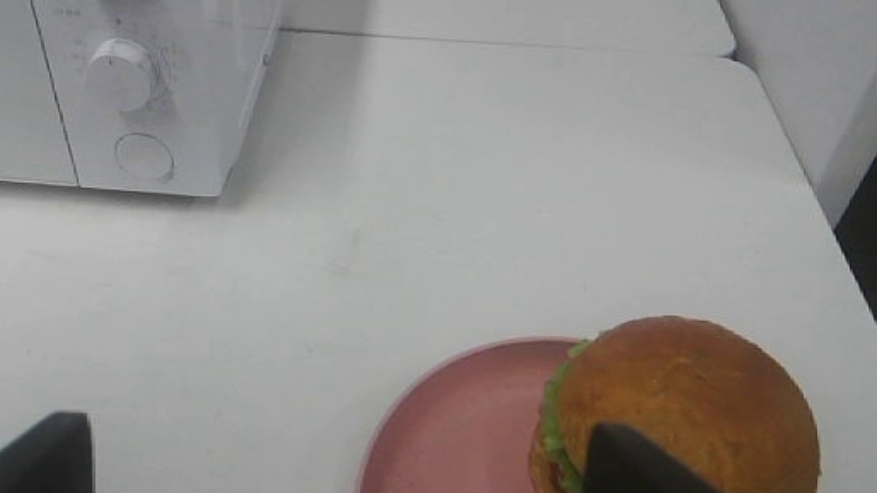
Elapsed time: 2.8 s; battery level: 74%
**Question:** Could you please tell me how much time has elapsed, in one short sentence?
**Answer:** The elapsed time is 2.8 s.

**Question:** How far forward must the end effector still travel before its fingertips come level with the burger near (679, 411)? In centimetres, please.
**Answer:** 17.1 centimeters.

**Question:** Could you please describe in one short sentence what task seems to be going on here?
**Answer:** The gripper seems to be picking up a burger or placing it on a pink plate.

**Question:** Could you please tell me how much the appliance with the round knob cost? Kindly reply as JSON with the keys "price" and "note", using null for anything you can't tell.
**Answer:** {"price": null, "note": "The photo can't show what the appliance cost."}

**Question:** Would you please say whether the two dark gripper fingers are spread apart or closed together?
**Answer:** Spread apart

